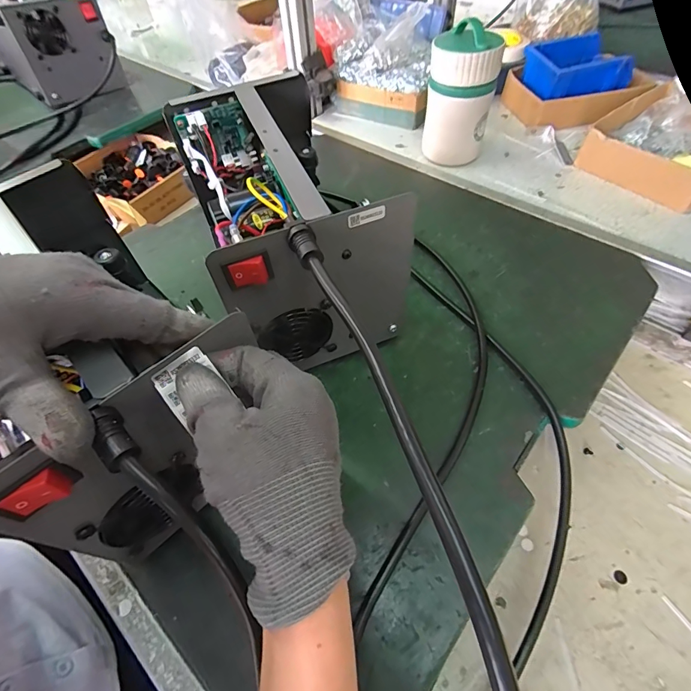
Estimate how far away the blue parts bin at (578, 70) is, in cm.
65.2
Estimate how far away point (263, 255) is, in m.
0.323
